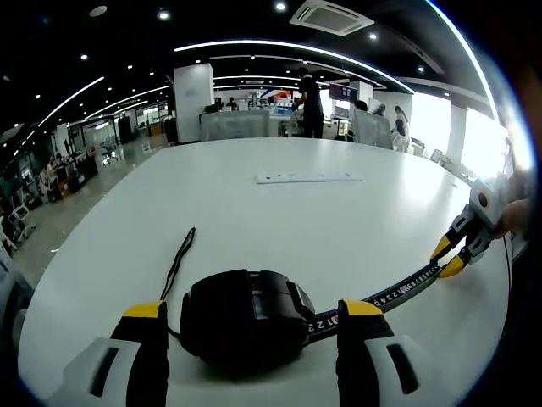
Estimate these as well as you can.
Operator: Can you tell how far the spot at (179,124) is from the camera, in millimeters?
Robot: Approx. 4333 millimeters.
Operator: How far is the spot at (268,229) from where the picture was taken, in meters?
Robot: Approx. 0.261 meters.
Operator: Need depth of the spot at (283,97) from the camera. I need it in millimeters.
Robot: Approx. 5192 millimeters.
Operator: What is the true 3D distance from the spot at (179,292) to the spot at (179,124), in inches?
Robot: Approx. 215.2 inches.
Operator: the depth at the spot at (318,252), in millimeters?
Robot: Approx. 221 millimeters.
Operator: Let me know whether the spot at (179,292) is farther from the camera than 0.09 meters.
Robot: Yes.
